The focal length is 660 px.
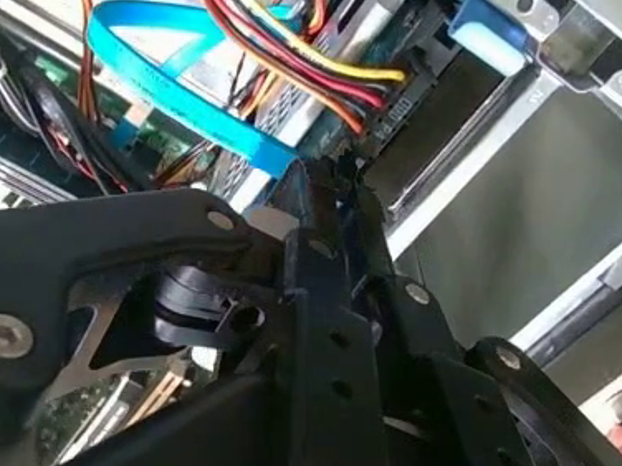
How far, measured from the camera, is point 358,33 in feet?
0.496

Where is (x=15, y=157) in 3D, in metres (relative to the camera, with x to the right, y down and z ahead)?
(-0.129, -0.033, 0.282)

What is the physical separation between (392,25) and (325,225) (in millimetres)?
55

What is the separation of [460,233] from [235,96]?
0.107 m

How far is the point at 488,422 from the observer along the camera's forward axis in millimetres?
90

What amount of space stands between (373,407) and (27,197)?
0.281 metres

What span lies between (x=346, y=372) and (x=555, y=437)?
4.3 centimetres

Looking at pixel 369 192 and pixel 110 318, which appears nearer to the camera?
pixel 110 318

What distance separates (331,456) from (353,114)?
0.314ft

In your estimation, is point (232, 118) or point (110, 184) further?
point (110, 184)

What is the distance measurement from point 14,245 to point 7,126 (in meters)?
0.238

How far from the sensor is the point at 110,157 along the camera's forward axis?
0.248 metres

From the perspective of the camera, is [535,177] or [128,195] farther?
[535,177]

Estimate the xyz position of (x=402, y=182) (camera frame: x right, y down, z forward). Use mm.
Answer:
(23, -13, 166)

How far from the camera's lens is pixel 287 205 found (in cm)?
13.7

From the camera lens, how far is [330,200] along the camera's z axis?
5.36 inches

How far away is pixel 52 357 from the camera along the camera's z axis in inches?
2.75

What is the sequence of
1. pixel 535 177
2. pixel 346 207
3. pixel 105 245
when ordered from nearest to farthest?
pixel 105 245, pixel 346 207, pixel 535 177

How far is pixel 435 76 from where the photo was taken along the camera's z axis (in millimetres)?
150

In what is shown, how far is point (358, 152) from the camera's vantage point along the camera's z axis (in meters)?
0.159

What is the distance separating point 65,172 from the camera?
0.294 meters

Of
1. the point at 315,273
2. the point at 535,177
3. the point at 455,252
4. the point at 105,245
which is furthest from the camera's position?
the point at 455,252

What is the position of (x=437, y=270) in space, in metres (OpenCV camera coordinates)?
(0.052, 0.016, 0.275)
